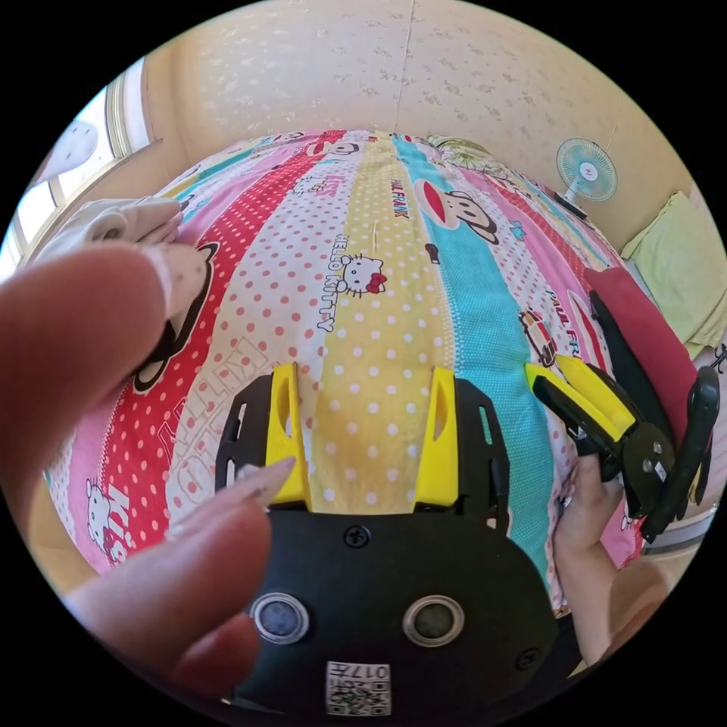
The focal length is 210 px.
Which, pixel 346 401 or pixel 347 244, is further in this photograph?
pixel 347 244

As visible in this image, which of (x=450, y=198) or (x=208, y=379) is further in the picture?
(x=450, y=198)

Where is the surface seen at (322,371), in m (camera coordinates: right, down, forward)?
(-0.030, 0.000, 0.146)

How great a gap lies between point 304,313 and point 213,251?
17.0 cm

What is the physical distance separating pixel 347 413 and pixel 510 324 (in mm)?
185

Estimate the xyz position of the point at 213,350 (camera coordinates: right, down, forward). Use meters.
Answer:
(-0.124, -0.017, 0.148)

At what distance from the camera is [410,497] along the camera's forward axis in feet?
0.380

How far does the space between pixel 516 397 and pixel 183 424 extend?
262 mm

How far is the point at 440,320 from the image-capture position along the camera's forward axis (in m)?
0.175

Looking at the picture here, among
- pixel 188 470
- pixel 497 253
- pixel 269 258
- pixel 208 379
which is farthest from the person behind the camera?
pixel 497 253

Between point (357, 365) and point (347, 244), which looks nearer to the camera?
point (357, 365)

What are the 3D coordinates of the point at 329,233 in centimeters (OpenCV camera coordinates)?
(-4.2, -15.7, 21.2)

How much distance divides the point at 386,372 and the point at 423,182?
1.383 ft

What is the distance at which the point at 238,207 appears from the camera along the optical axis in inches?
9.53

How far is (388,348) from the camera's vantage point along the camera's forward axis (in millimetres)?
157

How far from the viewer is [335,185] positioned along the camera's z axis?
0.274 m

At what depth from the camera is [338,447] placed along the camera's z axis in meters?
0.126

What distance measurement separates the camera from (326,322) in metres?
0.162

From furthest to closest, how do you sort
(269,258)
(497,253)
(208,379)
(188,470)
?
(497,253), (269,258), (208,379), (188,470)

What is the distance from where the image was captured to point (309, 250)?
7.76 inches

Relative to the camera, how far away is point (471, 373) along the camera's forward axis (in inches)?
6.19

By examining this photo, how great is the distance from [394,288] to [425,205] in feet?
0.716

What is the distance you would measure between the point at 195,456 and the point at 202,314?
12.7 centimetres
